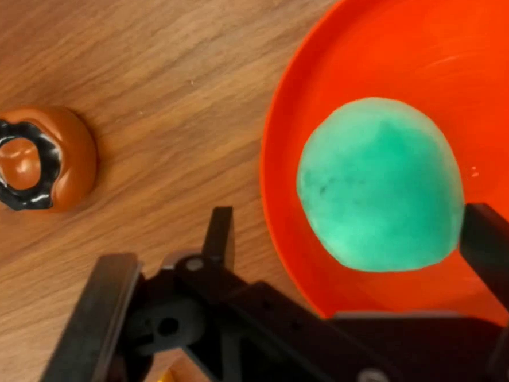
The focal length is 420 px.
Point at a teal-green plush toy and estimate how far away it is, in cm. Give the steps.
Position in the image: (384, 198)
Endpoints: (350, 103), (409, 270)
Span in pixels = √((409 − 350)² + (270 − 103)²) = 177 px
Physical span ≈ 6.8 cm
Distance from the camera = focal length × physical span / span in pixels = 420 × 6.8 / 177 = 16.1 cm
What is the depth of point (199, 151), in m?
0.227
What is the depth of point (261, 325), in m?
0.086
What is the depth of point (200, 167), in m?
0.229
